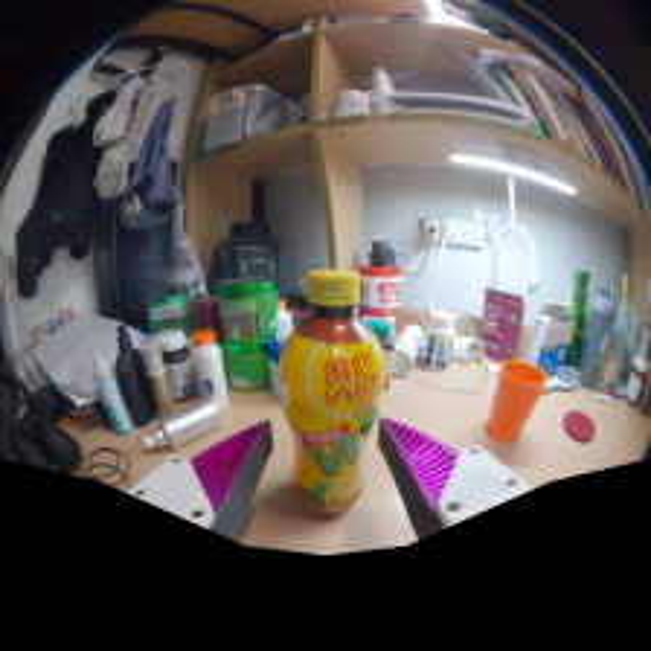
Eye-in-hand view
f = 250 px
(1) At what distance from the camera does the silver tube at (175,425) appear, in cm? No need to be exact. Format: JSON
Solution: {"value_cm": 24}
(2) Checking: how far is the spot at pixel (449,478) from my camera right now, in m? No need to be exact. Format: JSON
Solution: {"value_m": 0.07}
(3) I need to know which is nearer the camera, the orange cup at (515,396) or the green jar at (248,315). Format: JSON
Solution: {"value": "orange cup"}
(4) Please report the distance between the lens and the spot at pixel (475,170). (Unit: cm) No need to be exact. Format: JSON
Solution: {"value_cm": 53}
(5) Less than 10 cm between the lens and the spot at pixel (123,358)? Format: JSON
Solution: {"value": false}
